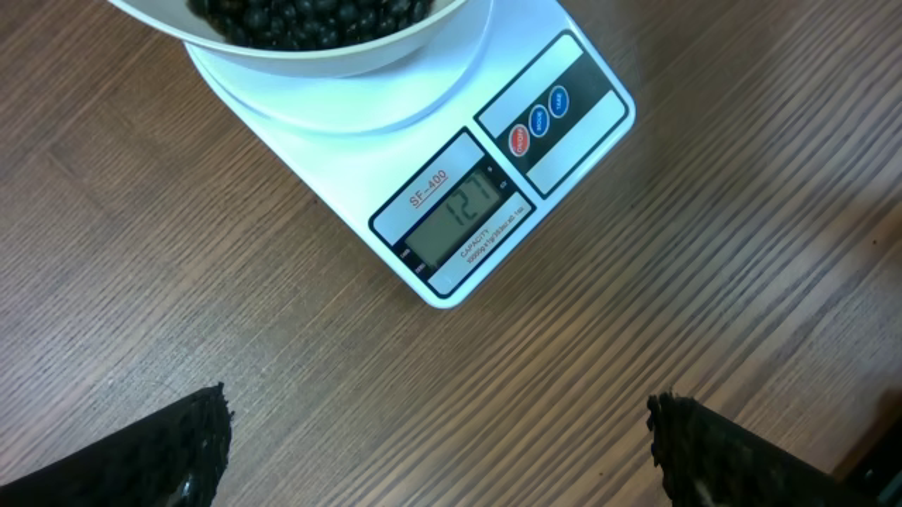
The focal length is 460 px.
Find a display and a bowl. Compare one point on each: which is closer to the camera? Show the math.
Display: pixel (474, 197), depth ≈ 22.8 cm
Bowl: pixel (292, 62), depth ≈ 13.6 cm
Compare the depths: 13.6 < 22.8
Answer: bowl
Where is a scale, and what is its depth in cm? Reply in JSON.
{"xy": [443, 145], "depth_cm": 22.1}
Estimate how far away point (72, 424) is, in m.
0.22
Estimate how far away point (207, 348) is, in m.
0.23
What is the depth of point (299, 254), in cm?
23.6
